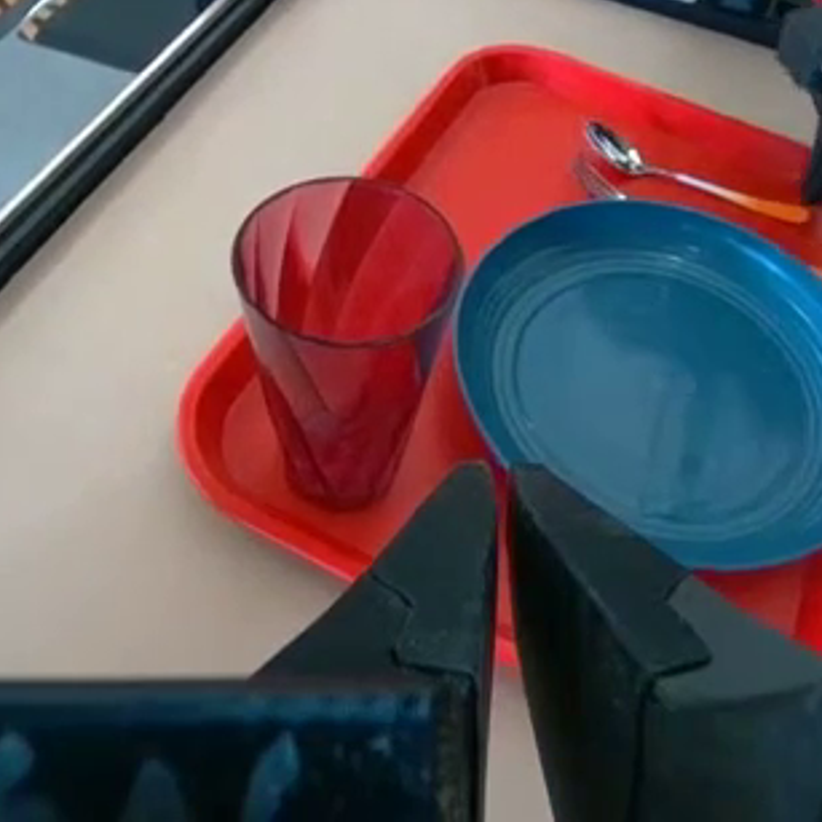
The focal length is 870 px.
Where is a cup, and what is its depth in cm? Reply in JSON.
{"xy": [346, 255], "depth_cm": 39.0}
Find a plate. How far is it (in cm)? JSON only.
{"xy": [673, 370], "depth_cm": 51.7}
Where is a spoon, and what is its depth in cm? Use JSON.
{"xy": [619, 153], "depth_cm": 64.2}
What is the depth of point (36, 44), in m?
2.031
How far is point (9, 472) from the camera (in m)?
0.447
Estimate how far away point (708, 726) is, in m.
0.048
